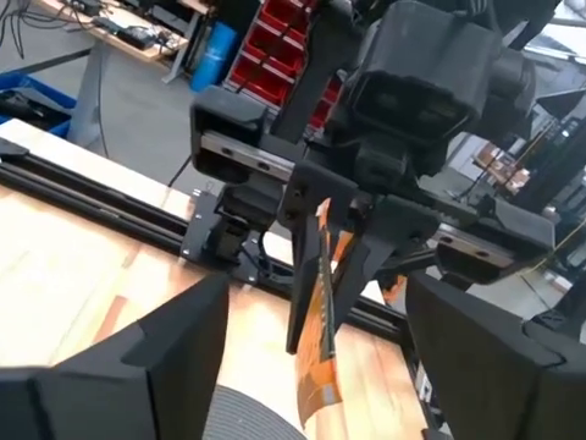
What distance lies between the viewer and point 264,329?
22.09 inches

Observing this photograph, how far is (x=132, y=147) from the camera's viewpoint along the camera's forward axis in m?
2.49

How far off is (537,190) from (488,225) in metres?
0.45

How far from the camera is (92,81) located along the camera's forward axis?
74.53 inches

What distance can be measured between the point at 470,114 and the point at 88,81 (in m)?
2.12

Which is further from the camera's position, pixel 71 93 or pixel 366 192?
pixel 71 93

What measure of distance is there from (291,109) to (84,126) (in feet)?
6.14

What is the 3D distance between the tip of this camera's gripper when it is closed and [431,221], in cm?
9.1

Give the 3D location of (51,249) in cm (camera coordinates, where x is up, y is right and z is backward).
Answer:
(-3.7, -29.9, -48.0)

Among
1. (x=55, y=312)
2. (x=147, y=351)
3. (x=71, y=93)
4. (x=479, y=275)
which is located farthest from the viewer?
(x=71, y=93)

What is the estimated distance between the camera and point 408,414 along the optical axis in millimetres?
569

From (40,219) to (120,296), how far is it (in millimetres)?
158

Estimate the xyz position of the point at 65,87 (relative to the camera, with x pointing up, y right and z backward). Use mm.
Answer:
(892, -1535, -2615)

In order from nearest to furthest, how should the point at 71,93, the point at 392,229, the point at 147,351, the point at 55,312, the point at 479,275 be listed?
the point at 147,351
the point at 392,229
the point at 479,275
the point at 55,312
the point at 71,93

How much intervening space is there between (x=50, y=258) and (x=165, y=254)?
154 millimetres

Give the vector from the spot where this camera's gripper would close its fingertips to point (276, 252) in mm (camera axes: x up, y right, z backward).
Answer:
(-40, -39, -628)

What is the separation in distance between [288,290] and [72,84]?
9.199ft

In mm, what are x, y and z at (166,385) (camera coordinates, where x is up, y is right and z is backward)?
(-27, -21, -63)

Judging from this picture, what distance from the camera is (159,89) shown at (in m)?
3.57

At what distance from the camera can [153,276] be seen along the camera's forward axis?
1.744 ft

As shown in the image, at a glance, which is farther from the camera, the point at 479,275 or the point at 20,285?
the point at 20,285

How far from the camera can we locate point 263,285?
0.63 metres

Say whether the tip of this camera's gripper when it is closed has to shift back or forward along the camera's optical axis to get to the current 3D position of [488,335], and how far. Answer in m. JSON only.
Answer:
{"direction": "back", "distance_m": 0.040}

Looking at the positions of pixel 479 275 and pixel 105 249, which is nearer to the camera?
pixel 479 275

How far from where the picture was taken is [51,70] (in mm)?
2753

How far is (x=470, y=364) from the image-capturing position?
0.249ft

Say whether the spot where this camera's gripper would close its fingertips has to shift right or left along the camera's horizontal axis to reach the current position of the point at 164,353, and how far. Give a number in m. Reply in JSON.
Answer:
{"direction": "left", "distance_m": 0.028}
